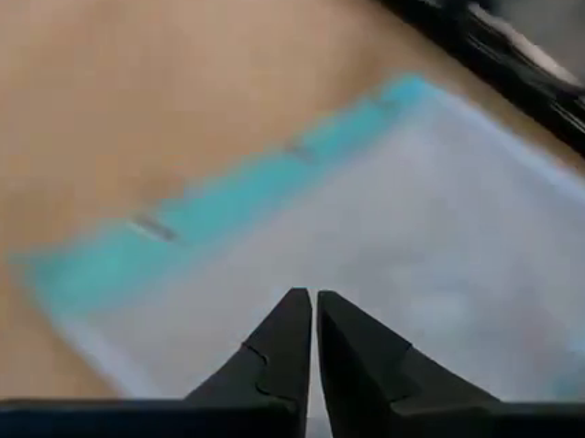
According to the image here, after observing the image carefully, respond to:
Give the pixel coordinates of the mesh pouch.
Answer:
(382, 240)

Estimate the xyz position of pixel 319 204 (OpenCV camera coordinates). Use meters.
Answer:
(0.016, -0.008, 0.267)

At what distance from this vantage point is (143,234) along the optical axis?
0.200 meters

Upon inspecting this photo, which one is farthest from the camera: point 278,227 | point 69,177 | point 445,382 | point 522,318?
point 522,318

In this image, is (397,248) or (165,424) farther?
(397,248)

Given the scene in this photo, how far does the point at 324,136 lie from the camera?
0.297m

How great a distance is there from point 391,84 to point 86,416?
37.5 centimetres

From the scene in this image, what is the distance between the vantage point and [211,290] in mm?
205

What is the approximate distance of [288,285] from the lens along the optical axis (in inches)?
8.99

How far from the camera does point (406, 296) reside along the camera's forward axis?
269mm

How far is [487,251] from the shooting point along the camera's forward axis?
1.092 ft

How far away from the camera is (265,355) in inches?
2.68

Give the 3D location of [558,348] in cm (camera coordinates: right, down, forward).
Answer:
(19.1, 9.3, 32.2)

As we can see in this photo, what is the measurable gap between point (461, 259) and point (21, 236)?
10.54 inches

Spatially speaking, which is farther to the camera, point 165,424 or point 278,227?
point 278,227

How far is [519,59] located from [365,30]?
0.209 m

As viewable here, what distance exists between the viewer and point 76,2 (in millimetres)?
241

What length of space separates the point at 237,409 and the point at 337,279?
0.218m
